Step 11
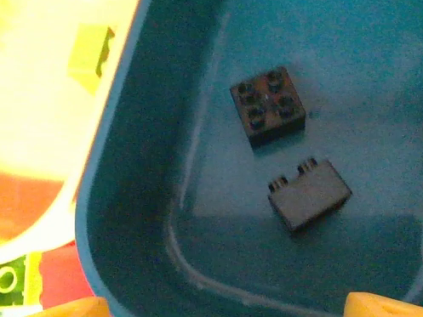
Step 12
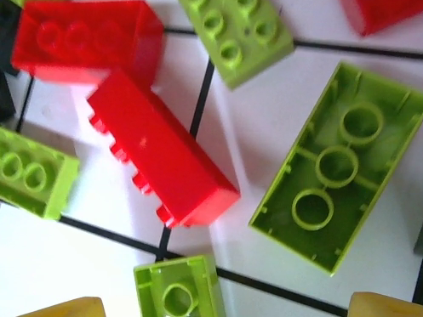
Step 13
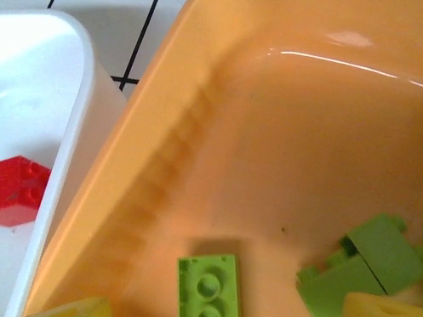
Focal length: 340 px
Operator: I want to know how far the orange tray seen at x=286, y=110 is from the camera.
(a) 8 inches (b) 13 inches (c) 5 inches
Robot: (a)
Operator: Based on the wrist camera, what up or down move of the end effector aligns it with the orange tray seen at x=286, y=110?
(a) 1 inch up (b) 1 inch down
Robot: (a)
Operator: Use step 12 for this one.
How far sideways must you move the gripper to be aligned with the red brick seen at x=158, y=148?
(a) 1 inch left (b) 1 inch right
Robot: (a)
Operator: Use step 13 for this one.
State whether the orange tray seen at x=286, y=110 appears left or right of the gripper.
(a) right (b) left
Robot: (a)
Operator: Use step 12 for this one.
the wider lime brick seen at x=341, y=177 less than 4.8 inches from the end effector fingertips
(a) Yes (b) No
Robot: (a)
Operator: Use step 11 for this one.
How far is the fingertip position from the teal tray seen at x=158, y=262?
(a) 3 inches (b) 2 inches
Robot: (a)
